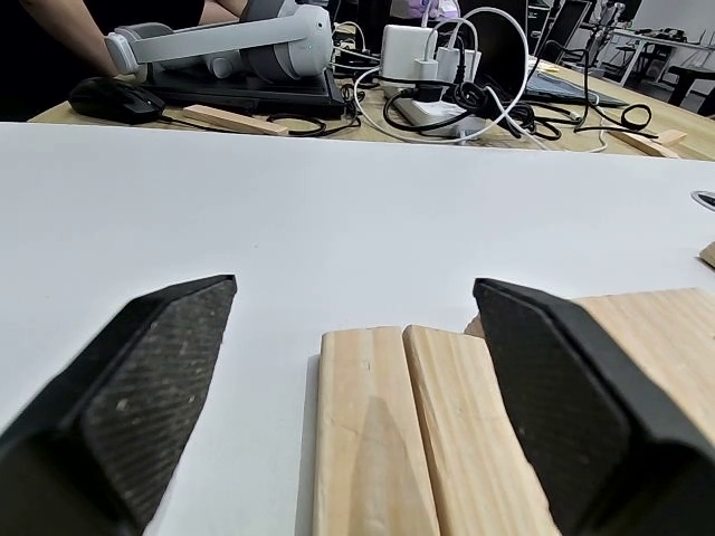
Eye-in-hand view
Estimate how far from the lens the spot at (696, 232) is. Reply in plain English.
Estimated at 29.6 centimeters.
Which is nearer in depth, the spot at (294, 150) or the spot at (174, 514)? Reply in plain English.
The nearer one is the spot at (174, 514).
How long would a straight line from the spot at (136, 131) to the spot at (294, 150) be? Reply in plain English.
Just about 15.5 centimeters.
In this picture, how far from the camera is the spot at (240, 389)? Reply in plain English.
The spot at (240, 389) sits about 14.5 centimeters away.
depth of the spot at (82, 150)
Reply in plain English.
About 29.5 centimeters from the camera.
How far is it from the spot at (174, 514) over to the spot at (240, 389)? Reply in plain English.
Close to 4.6 centimeters.
